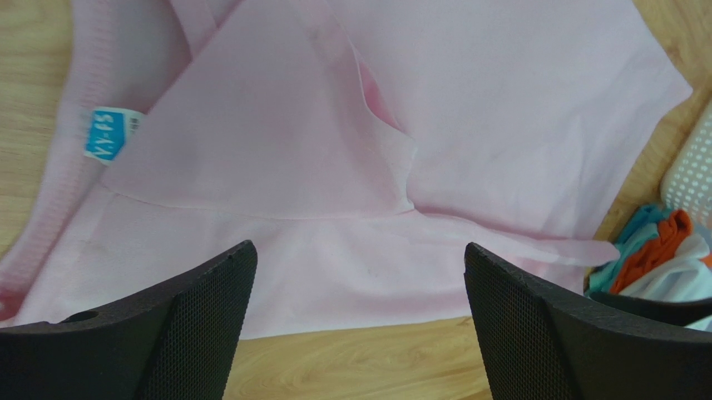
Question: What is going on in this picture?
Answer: Two dark gripper fingers are positioned over a partly folded pink cloth item, with more fabric bunched up at the right edge.

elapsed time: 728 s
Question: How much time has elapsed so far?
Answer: The elapsed time is 728 seconds.

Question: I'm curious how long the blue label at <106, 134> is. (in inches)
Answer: Around 1.0 in, longest side.

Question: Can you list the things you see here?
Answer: There is a pink piece of fabric, a small blue and white tag, a pile of colourful cloth, part of a white perforated object, and two dark gripper fingers.

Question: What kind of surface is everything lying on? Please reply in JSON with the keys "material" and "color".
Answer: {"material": "wood or wood-look", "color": "light brown"}

